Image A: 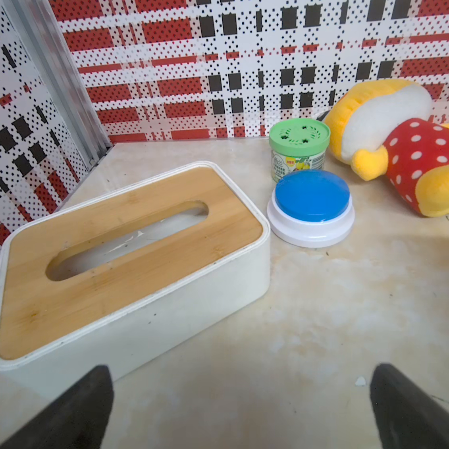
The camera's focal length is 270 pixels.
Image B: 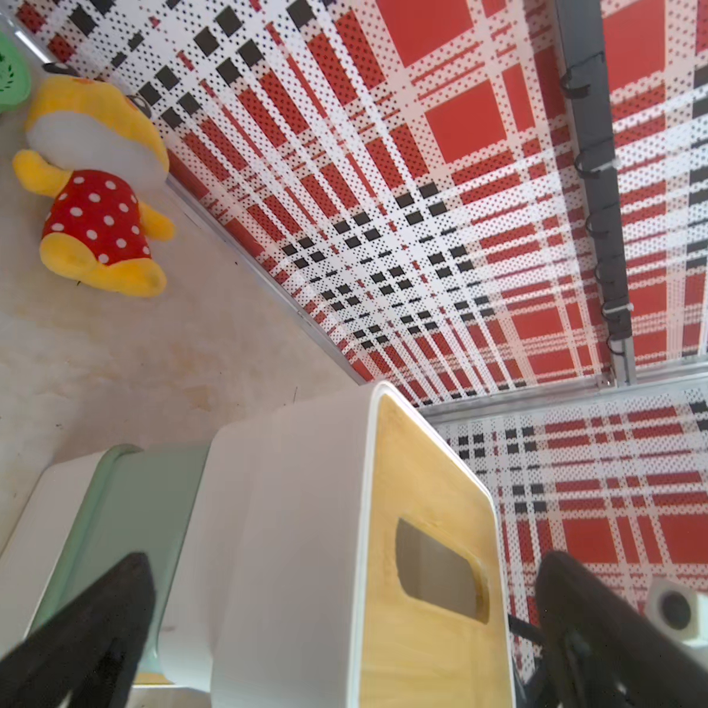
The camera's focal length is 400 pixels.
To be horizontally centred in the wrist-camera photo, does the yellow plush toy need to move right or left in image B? right
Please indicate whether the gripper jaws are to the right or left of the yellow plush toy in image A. left
